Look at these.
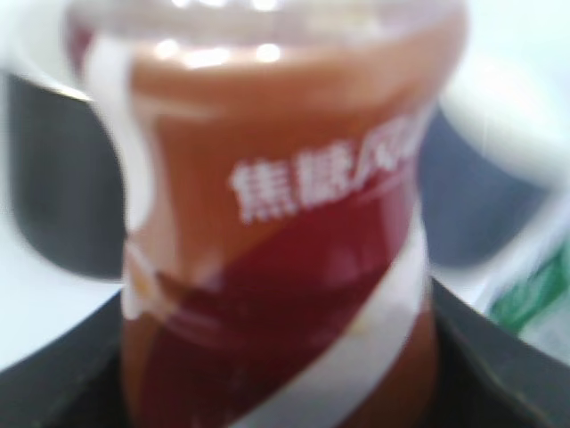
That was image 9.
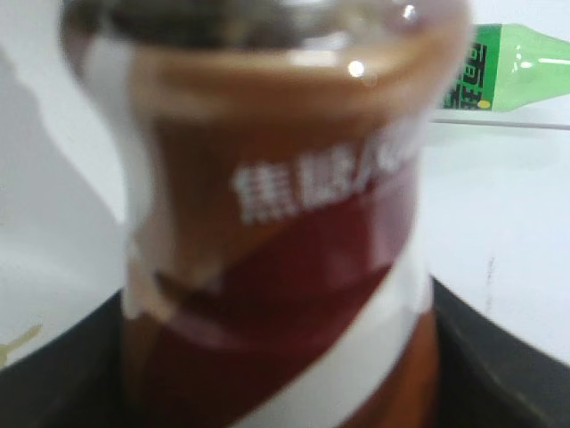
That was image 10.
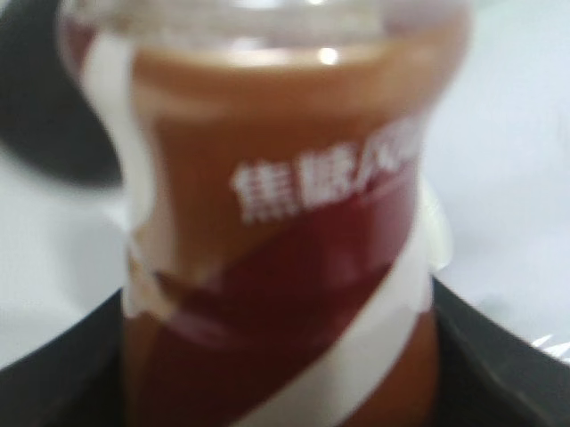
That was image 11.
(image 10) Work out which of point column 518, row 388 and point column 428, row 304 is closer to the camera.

point column 518, row 388

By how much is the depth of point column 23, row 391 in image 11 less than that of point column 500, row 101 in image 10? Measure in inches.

6.1

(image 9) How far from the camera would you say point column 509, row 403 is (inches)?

2.3

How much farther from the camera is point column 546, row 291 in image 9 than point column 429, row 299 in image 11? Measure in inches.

2.8

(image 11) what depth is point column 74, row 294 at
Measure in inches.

6.3

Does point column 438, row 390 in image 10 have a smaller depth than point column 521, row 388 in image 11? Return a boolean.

false

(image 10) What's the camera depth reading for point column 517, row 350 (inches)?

2.9

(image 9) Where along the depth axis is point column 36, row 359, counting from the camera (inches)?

2.9

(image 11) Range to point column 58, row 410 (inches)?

2.3

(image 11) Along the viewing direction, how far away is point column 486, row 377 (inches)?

2.6

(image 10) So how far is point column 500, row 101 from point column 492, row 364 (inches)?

7.2

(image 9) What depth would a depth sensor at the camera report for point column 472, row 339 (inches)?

3.1

